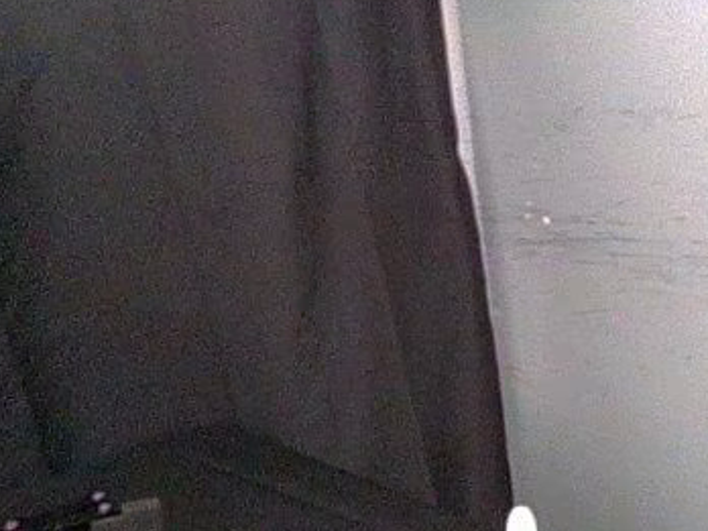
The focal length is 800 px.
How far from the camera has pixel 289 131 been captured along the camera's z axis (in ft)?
2.91

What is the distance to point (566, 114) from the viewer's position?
81.3 cm

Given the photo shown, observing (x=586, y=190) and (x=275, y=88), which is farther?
(x=275, y=88)

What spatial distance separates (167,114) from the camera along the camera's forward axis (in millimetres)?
848

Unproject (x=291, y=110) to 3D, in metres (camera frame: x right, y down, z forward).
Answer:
(-0.064, -0.167, 0.886)

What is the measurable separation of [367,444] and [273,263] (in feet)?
0.81

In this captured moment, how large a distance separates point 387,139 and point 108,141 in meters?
0.29

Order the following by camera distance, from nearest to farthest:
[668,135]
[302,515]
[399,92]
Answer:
[302,515]
[668,135]
[399,92]

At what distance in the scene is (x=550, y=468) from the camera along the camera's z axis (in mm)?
937

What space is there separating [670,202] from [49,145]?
1.954 ft

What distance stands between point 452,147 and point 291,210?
0.636ft

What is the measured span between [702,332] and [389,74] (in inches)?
17.11

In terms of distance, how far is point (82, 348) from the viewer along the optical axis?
85.5cm

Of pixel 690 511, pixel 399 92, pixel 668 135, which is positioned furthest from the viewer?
pixel 399 92

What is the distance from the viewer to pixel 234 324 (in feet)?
2.99

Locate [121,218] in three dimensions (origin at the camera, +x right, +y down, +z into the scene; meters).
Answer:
(-0.231, -0.047, 0.850)

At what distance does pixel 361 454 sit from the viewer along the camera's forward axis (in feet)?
3.17

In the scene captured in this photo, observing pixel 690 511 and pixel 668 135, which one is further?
pixel 690 511

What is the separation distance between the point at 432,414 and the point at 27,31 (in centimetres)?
58.1

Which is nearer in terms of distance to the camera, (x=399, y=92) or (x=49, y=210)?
(x=49, y=210)

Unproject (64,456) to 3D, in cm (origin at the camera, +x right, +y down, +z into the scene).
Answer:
(-29.2, 19.6, 86.2)

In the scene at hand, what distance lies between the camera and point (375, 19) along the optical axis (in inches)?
34.83

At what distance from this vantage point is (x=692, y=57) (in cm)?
69.0
